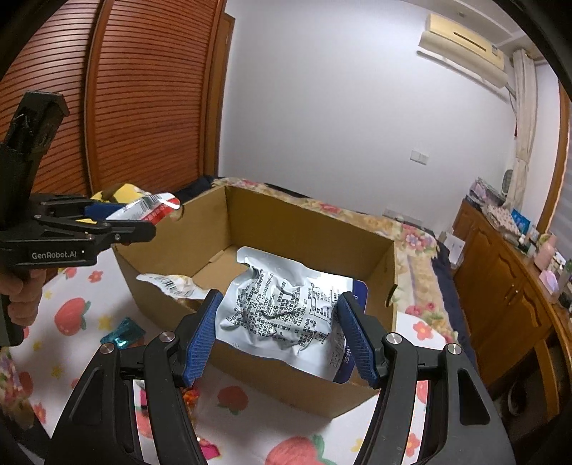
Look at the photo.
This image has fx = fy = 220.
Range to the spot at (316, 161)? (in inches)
Depth: 77.1 in.
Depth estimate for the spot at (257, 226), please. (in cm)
Roughly 39.0 cm from the viewpoint.
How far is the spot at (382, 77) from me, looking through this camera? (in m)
Depth: 1.351 m.
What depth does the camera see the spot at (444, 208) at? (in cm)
About 168.4 cm.
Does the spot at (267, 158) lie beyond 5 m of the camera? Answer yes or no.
No.
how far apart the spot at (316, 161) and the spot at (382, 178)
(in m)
roughly 0.638 m
